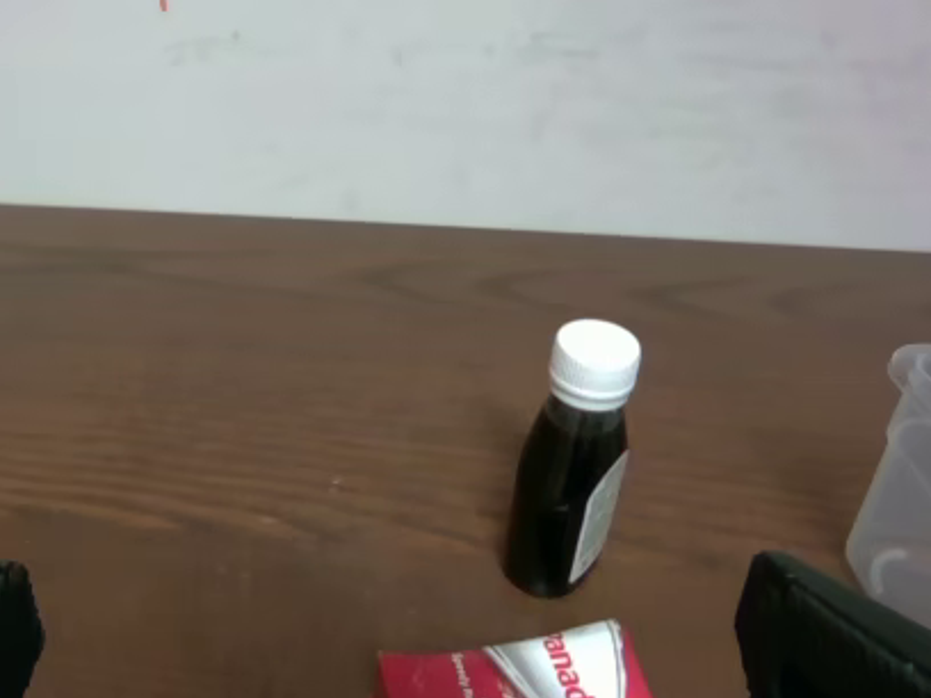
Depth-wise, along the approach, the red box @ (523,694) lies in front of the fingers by eight centimetres.
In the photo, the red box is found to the right of the gripper.
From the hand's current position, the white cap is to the right.
